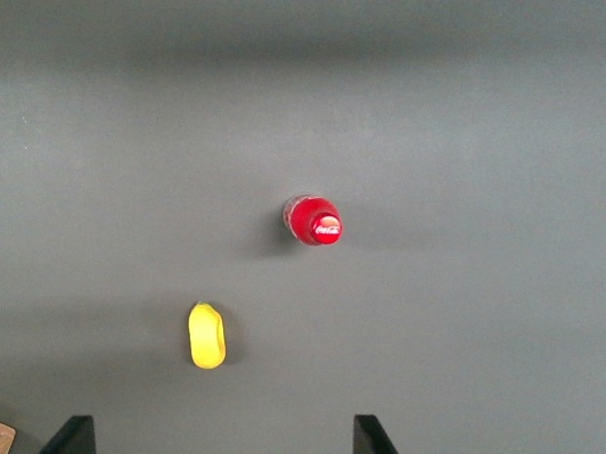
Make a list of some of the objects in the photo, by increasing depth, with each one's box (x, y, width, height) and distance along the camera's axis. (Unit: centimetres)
red bottle: [284, 195, 59, 51]; 45.3 cm
yellow plastic object: [188, 303, 38, 67]; 55.6 cm

